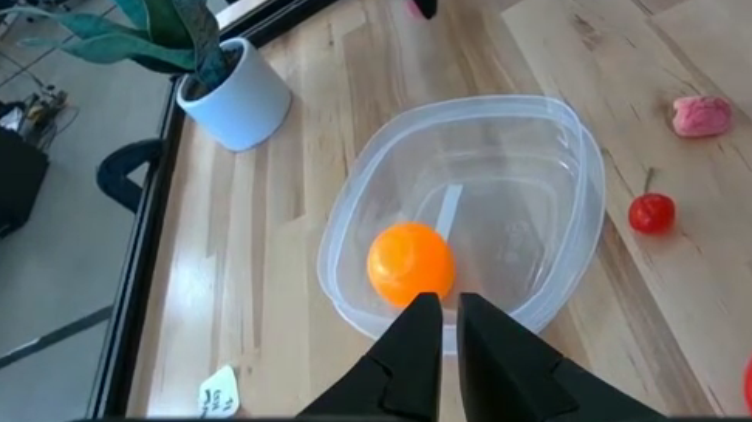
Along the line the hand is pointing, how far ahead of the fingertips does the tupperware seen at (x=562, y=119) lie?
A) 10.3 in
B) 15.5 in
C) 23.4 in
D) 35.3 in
A

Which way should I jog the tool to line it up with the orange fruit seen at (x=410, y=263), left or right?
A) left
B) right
A

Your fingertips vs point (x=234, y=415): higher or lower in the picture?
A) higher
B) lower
A

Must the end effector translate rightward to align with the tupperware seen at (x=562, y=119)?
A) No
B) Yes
B

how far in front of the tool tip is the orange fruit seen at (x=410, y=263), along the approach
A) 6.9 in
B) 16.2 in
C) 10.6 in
A

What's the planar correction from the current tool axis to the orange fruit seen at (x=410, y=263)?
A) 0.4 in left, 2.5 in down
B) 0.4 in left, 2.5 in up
A

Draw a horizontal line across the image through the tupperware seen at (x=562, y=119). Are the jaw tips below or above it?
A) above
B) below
B

